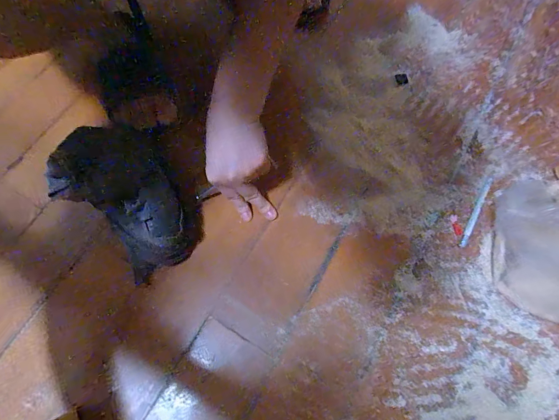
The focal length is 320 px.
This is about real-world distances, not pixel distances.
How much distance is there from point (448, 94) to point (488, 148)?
4.00 inches

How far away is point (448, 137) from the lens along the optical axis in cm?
44.1

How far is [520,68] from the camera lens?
47.3 cm

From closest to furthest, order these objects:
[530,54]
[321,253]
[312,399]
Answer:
[312,399]
[321,253]
[530,54]

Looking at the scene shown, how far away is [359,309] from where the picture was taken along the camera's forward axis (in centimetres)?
36.4

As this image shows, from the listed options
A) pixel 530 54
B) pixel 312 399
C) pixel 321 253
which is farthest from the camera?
pixel 530 54

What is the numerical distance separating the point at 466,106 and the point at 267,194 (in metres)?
0.31

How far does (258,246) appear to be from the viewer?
40.1cm

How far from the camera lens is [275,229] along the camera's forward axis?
1.328 feet

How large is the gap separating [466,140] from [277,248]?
11.81 inches

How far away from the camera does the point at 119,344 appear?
38.0 cm

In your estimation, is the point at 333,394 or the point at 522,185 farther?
the point at 522,185

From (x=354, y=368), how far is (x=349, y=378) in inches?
0.46

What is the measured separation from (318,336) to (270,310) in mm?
62

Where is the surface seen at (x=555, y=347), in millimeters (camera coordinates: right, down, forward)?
(299, 148, 341)

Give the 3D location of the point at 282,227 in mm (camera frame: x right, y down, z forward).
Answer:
(4, 23, 404)

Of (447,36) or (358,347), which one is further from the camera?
(447,36)

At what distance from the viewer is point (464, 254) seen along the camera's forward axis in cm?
38.0

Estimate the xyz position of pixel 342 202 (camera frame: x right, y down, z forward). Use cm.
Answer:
(8.3, -1.0, 41.5)

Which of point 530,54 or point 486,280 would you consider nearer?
point 486,280

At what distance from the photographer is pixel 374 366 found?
1.124 feet

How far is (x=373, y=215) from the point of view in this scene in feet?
1.34

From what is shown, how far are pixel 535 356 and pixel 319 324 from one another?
0.23m
